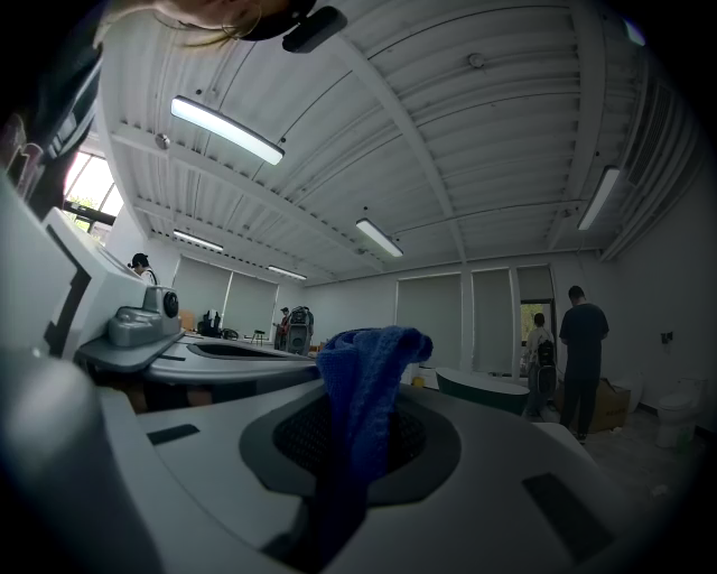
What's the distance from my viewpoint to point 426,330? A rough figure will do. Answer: Around 3.6m
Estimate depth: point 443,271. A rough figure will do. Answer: Around 3.6m
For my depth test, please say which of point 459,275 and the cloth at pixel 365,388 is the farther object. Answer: Point 459,275
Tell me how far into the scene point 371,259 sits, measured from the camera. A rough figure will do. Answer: Around 3.8m
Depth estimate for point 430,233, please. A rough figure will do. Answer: Around 2.8m
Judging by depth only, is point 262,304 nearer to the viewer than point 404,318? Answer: No
